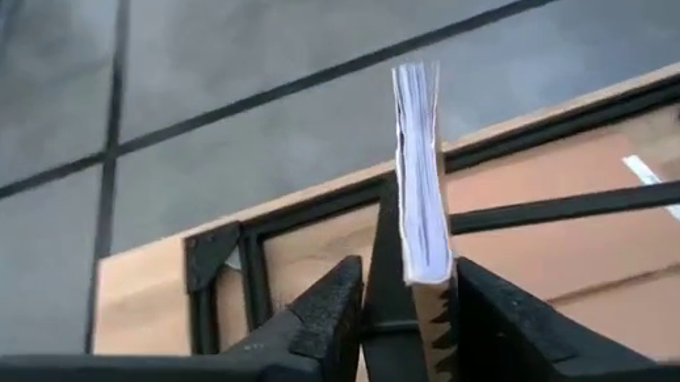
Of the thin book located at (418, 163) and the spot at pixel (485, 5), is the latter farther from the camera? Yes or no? Yes.
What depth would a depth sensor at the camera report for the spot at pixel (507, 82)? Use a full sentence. The spot at pixel (507, 82) appears at a camera distance of 1.44 meters.
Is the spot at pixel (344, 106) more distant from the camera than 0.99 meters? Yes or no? Yes.
